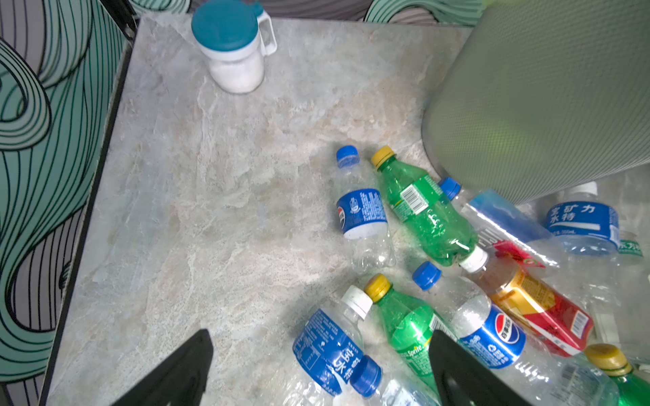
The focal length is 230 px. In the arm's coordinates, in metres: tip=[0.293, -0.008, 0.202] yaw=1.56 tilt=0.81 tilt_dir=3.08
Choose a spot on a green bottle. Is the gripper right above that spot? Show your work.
Green bottle: pixel (418, 202)
Where the gripper would land: (309, 311)
Offset right in the picture ≈ 0.128 m
Offset up in the picture ≈ 0.113 m
Picture right, in the arm's axes = (cos(yaw), sin(yaw)) = (cos(1.56), sin(1.56)) = (0.011, 1.000)
Picture up, in the arm's axes = (-sin(yaw), cos(yaw)) = (-1.000, 0.011)
Move = offset right × picture right + offset up × picture up = 0.128 × (0.011, 1.000) + 0.113 × (-1.000, 0.011) = (-0.112, 0.129) m
Goal = tip + move = (0.293, -0.008) + (-0.112, 0.129) = (0.181, 0.121) m
Distance to move = √((-0.112)² + 0.129²) = 0.171 m
Lined up (within 0.02 m)? 0.171 ≥ 0.02, so no
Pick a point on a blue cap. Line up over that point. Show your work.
Blue cap: pixel (427, 274)
Where the gripper would land: (309, 311)
Offset right in the picture ≈ 0.138 m
Offset up in the picture ≈ 0.037 m
Picture right, in the arm's axes = (cos(yaw), sin(yaw)) = (cos(1.56), sin(1.56)) = (0.011, 1.000)
Picture up, in the arm's axes = (-sin(yaw), cos(yaw)) = (-1.000, 0.011)
Move = offset right × picture right + offset up × picture up = 0.138 × (0.011, 1.000) + 0.037 × (-1.000, 0.011) = (-0.035, 0.138) m
Goal = tip + move = (0.293, -0.008) + (-0.035, 0.138) = (0.258, 0.130) m
Distance to move = √((-0.035)² + 0.138²) = 0.142 m
Lined up already (within 0.02 m)? 0.142 ≥ 0.02, so no
